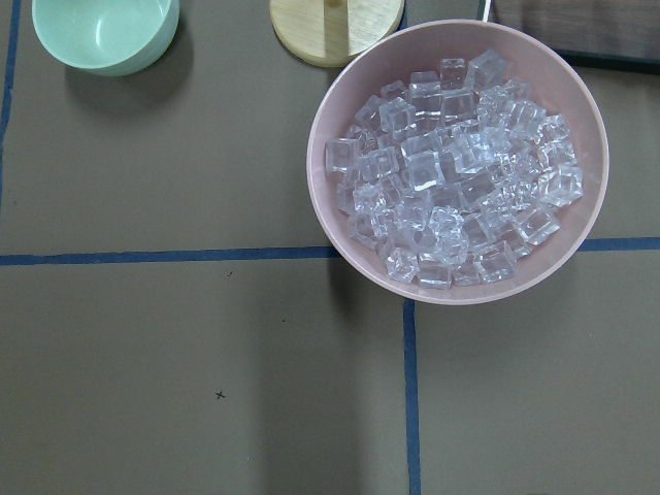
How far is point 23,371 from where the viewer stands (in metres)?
0.44

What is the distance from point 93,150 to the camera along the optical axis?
1.533 ft

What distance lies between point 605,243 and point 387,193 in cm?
19.4

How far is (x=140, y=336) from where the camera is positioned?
17.15 inches

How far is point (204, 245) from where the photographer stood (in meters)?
0.44

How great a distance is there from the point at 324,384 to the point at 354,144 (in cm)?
20.3

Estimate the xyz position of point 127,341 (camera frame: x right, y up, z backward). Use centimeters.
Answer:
(-18.7, -8.8, -43.7)

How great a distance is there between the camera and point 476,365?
0.40 meters

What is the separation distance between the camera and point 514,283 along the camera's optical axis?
1.059ft

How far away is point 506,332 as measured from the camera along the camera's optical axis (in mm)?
398

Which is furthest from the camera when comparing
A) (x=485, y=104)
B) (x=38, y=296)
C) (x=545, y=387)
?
(x=38, y=296)

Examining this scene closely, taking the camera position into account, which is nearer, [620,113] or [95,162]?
[620,113]

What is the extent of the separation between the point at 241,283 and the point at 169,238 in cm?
8.2

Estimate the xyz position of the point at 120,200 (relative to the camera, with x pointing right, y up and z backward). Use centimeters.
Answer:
(-20.2, 4.3, -45.7)

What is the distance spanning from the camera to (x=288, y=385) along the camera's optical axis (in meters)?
0.41

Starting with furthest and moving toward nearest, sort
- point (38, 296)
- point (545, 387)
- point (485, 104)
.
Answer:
point (38, 296)
point (545, 387)
point (485, 104)

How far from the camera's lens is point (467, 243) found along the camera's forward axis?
353 millimetres

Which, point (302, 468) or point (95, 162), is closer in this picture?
point (302, 468)

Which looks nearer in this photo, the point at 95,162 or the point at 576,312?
the point at 576,312

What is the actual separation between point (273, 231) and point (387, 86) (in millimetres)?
160

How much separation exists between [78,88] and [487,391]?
0.48m

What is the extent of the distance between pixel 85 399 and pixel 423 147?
14.62 inches

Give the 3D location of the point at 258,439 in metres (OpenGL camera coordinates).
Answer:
(-0.063, -0.167, -0.410)
